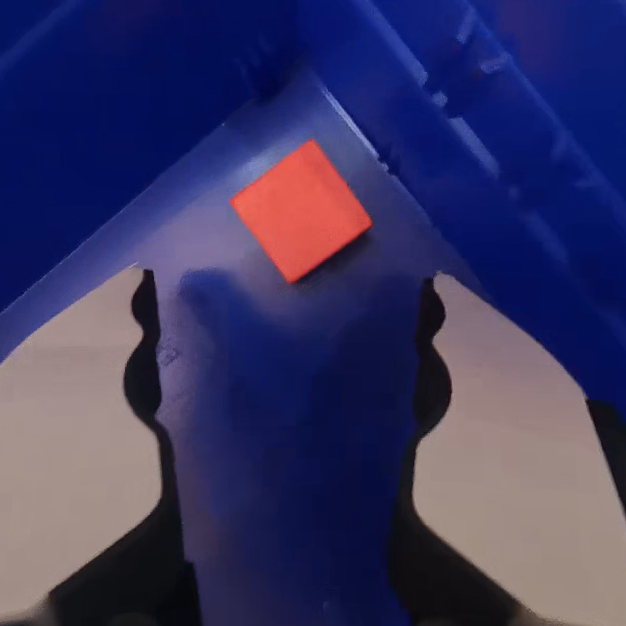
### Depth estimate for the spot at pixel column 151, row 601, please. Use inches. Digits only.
2.9

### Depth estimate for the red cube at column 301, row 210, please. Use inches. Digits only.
5.5

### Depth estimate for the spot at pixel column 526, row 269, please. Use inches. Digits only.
5.3

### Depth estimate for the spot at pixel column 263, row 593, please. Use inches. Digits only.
6.8

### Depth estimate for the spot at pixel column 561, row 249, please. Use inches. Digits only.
4.5

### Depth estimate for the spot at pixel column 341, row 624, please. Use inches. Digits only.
6.8

